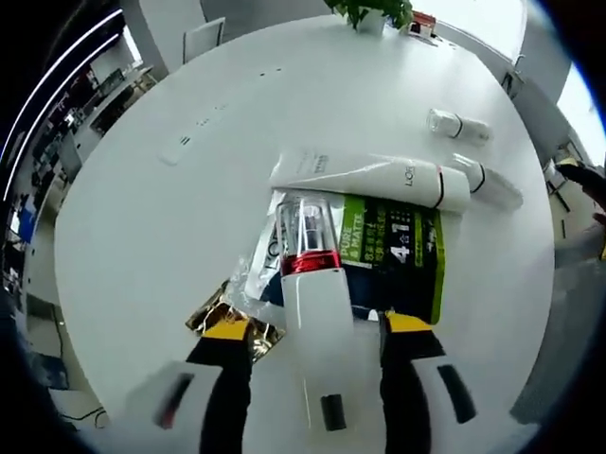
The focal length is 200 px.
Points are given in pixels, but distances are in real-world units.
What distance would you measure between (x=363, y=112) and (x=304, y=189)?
0.15m

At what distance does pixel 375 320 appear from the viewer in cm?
13.2

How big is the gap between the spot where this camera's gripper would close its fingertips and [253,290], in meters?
0.04

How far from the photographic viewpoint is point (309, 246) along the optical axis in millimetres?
121

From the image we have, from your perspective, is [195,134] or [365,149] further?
[195,134]

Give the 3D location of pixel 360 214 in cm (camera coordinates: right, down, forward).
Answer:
(4.5, -1.0, 16.3)

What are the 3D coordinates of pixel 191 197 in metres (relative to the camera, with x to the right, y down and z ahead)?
(-0.126, -0.031, 0.191)

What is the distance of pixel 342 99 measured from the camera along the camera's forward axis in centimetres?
23.8

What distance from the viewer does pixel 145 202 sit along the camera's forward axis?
7.77 inches

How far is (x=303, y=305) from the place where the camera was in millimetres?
105

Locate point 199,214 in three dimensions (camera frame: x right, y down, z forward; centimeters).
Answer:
(-10.9, -1.2, 18.1)

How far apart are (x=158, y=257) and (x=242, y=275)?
10.5 cm

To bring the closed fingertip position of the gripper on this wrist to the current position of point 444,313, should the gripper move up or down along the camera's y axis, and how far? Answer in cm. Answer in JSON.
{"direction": "down", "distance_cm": 2.4}

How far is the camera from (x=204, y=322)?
0.455 feet

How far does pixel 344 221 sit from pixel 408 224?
2.26 inches

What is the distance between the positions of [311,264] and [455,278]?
134mm

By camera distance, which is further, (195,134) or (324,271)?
(195,134)

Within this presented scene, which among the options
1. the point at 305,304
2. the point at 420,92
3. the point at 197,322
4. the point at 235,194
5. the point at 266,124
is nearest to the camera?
the point at 305,304

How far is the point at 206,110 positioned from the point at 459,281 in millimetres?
410

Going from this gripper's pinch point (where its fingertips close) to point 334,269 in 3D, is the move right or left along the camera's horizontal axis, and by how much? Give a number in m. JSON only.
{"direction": "right", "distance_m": 0.019}

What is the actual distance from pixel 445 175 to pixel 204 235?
9.06 inches

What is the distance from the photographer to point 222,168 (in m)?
0.20

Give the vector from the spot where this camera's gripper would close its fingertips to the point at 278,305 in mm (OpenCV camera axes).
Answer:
(-18, 9, 16)

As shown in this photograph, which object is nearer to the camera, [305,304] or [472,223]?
[305,304]

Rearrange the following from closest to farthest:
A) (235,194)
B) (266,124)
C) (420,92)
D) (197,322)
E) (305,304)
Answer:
(305,304)
(197,322)
(235,194)
(266,124)
(420,92)

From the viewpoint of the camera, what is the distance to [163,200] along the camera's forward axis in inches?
7.65

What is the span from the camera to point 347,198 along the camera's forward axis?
0.17m
